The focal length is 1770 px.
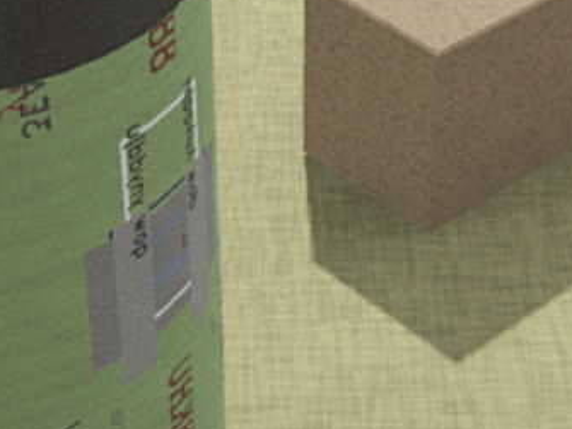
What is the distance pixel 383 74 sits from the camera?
16.47 inches

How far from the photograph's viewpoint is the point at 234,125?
0.469 metres

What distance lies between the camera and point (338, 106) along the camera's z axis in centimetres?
43.8

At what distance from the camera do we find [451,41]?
403 mm

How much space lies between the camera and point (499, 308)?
41.1 cm
